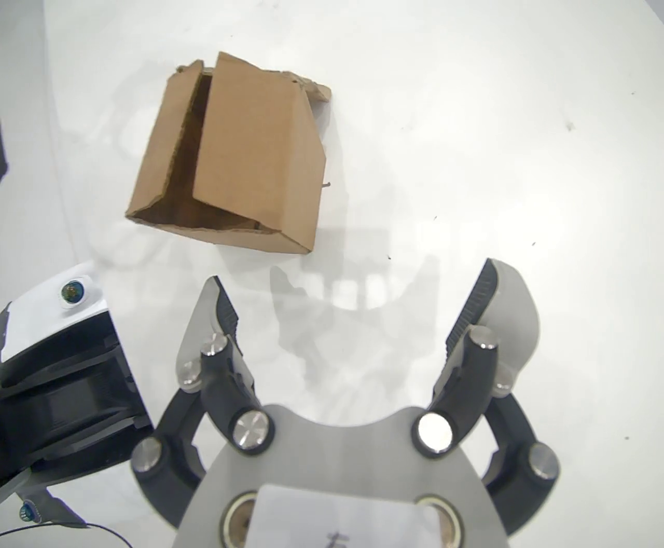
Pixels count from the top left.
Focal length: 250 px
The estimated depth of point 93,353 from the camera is 54.9 centimetres.
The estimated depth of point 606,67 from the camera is 20.2 centimetres.
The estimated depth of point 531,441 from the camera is 6.2 centimetres.
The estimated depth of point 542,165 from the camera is 19.5 centimetres.
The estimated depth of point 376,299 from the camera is 19.0 centimetres.
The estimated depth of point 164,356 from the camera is 19.1 centimetres.
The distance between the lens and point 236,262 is 19.7 centimetres.
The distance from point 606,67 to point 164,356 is 45.7 centimetres.
